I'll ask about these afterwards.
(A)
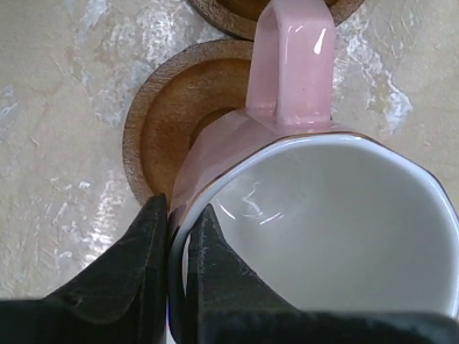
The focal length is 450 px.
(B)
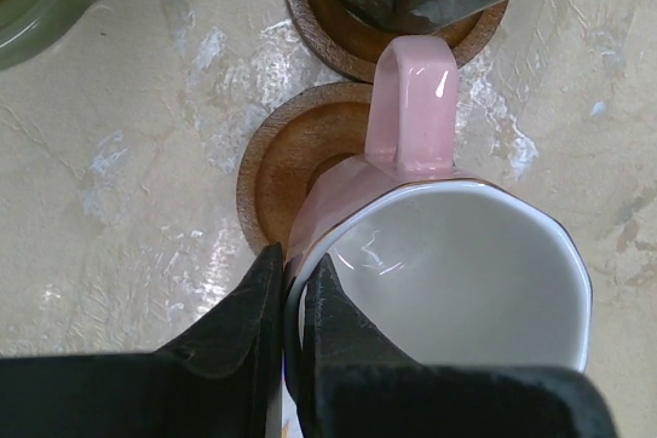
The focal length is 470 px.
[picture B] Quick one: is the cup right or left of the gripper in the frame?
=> right
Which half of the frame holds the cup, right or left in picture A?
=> right
